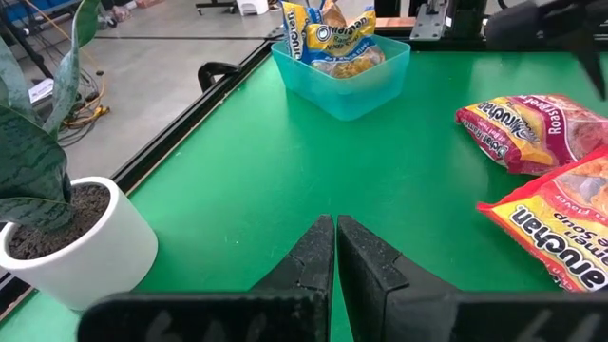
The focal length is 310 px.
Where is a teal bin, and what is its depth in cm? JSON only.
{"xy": [347, 96], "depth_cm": 38.2}
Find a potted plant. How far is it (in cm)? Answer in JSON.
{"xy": [79, 243], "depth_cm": 22.8}
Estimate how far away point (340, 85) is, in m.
0.371
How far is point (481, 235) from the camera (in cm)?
26.4
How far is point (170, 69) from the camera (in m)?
2.880
